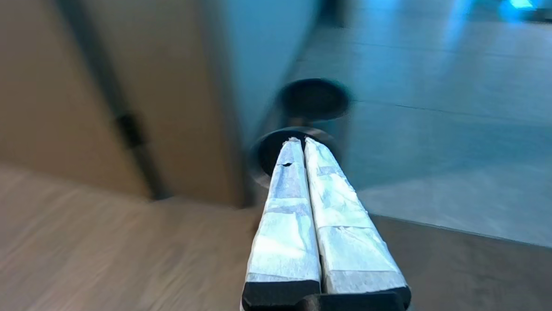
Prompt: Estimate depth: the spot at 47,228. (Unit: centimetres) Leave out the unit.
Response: 90.4

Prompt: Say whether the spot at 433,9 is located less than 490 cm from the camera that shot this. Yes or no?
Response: yes

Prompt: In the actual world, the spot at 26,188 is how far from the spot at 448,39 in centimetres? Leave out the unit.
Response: 216.1

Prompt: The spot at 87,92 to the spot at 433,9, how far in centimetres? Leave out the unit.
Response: 229.7

